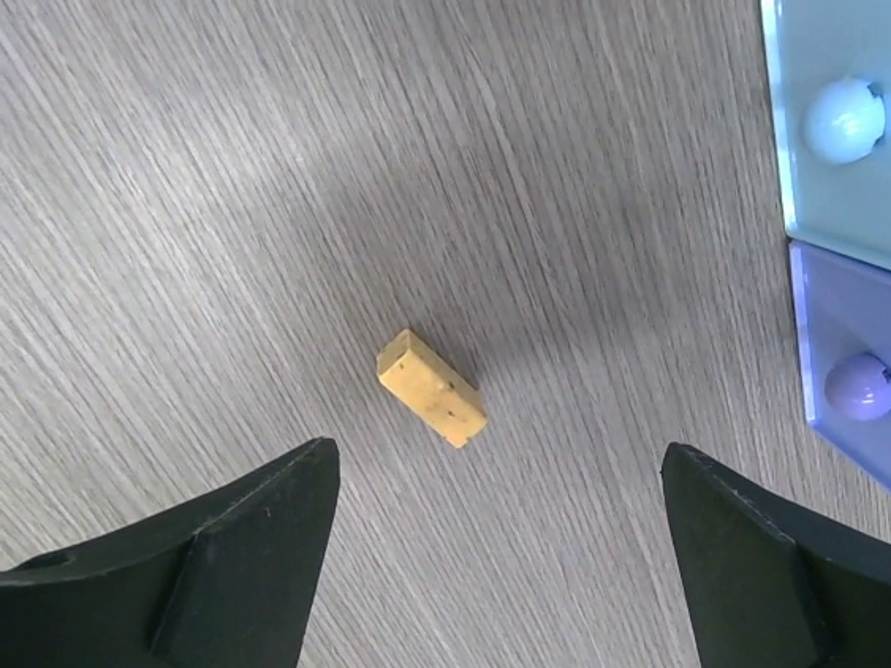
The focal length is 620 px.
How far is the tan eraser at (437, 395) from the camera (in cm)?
17.9
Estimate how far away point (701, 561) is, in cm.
11.9
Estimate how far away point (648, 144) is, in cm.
17.9
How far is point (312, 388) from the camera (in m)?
0.189
